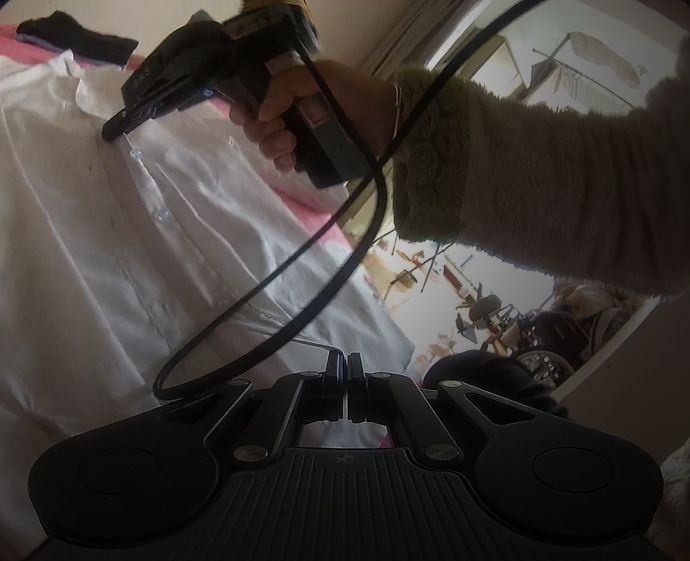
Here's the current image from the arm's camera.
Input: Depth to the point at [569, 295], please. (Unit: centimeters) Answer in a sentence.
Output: As far as I can tell, the point at [569, 295] is 125.2cm from the camera.
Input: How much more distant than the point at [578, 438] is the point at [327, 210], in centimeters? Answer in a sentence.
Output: The depth of the point at [327, 210] minus the depth of the point at [578, 438] comes out to 38.6cm.
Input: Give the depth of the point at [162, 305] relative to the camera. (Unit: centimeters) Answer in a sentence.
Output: Relative to the camera, the point at [162, 305] sits at a depth of 16.6cm.
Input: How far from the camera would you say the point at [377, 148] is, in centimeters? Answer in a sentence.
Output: From the viewpoint of this photo, the point at [377, 148] is 19.8cm away.
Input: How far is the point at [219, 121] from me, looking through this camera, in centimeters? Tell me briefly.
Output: The camera is separated from the point at [219, 121] by 37.2cm.
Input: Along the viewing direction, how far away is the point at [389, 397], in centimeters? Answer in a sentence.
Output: The camera sees the point at [389, 397] at a depth of 9.2cm.
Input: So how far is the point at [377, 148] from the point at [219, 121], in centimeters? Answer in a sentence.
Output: In the real scene, the point at [377, 148] and the point at [219, 121] are separated by 28.9cm, point to point.
